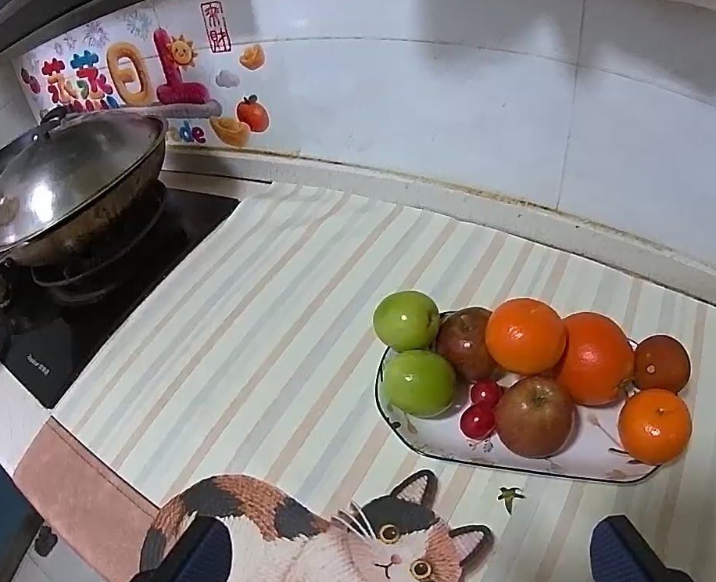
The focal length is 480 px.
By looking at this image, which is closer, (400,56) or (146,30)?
(400,56)

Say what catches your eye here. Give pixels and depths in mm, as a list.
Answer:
- tangerine (654, 425): 293 mm
- wok (68, 197): 486 mm
- small green stem (510, 495): 338 mm
- white oval plate (451, 451): 357 mm

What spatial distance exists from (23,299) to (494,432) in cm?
71.3

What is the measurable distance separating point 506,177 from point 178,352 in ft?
1.366

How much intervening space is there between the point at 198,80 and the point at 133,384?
1.508 ft

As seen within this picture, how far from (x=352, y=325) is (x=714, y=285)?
1.346ft

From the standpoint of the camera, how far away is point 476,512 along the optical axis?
333mm

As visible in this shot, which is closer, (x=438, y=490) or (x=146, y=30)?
(x=438, y=490)

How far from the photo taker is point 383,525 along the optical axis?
33.8cm

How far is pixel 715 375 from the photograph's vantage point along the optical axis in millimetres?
382

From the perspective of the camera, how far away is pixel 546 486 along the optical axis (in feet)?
1.106

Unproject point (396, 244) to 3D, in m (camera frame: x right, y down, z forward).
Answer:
(0.045, -0.056, 0.572)

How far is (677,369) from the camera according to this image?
0.320 metres

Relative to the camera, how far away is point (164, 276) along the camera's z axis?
59.6 cm

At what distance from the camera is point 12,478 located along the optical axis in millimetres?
415

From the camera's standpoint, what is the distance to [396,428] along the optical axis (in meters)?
0.366

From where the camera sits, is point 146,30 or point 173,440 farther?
point 146,30

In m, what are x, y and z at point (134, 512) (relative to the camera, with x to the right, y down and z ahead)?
(-0.212, 0.191, 0.371)
